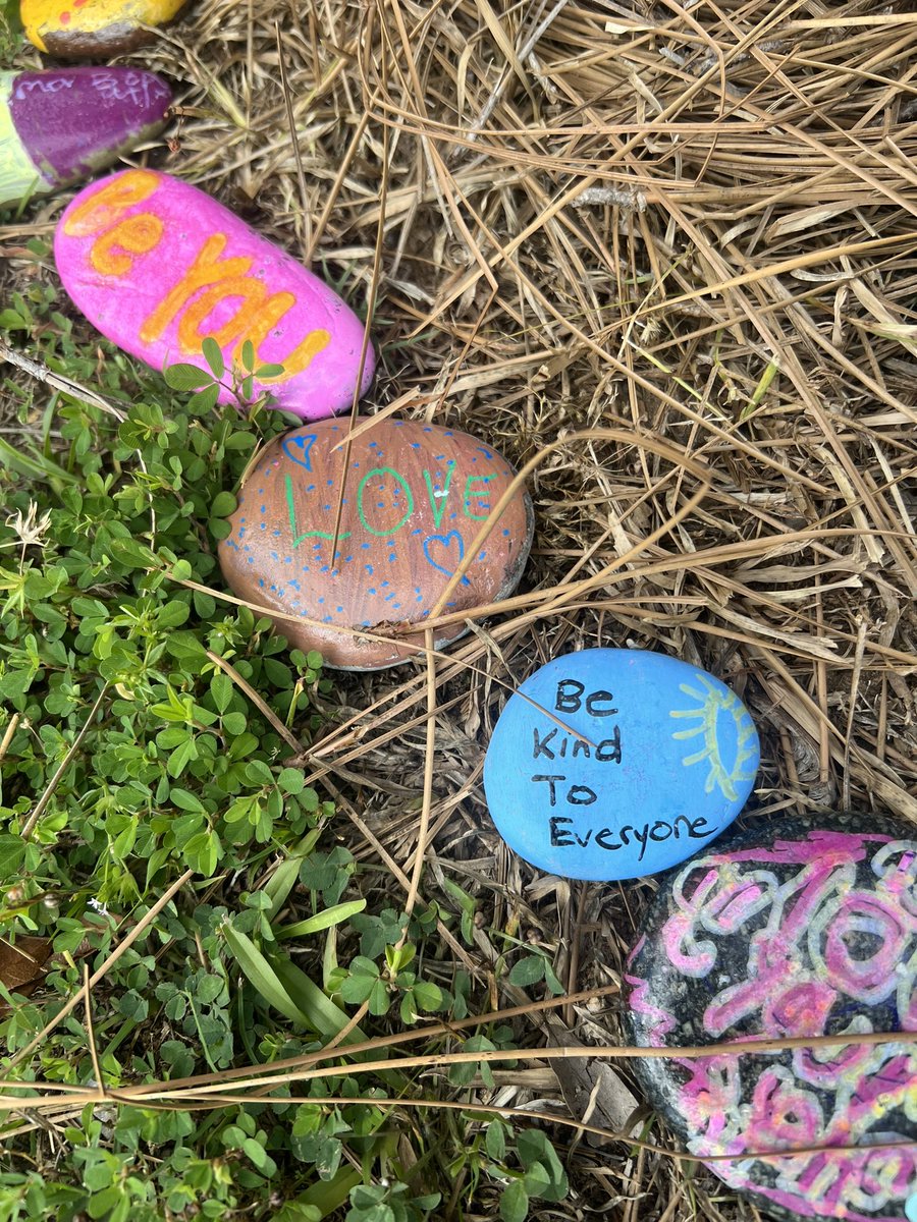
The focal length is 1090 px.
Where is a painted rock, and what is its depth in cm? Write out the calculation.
Location: (206, 289)
Opposite edges: (66, 212), (369, 380)
Apparent size = √((369 − 66)² + (380 − 212)²) = 346 px
Physical size ≈ 9.4 cm
Distance = focal length × physical size / apparent size = 1090 × 9.4 / 346 = 29.6 cm
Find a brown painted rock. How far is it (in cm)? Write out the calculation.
Location: (375, 537)
Opposite edges: (221, 561), (530, 507)
Apparent size = √((530 − 221)² + (561 − 507)²) = 314 px
Physical size ≈ 8.0 cm
Distance = focal length × physical size / apparent size = 1090 × 8.0 / 314 = 27.8 cm
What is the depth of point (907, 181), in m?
0.26
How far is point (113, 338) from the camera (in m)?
0.30
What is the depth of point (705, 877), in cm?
26.1
